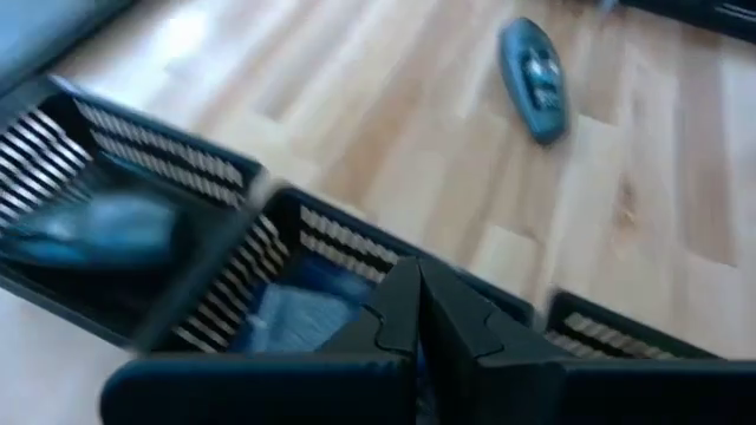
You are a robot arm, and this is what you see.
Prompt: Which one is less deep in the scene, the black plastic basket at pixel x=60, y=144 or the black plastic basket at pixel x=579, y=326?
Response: The black plastic basket at pixel x=579, y=326

